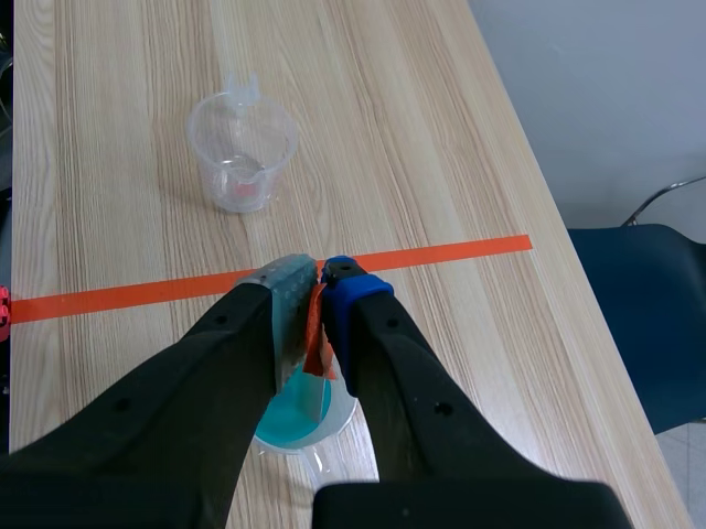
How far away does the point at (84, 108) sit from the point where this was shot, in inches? 17.3 inches.
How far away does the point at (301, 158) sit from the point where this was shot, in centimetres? 48.9 centimetres.
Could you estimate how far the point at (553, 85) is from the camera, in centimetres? 96.3 centimetres.
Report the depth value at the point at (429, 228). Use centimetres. 50.1 centimetres.
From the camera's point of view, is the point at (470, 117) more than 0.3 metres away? Yep.
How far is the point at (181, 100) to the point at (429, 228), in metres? 0.312 metres.
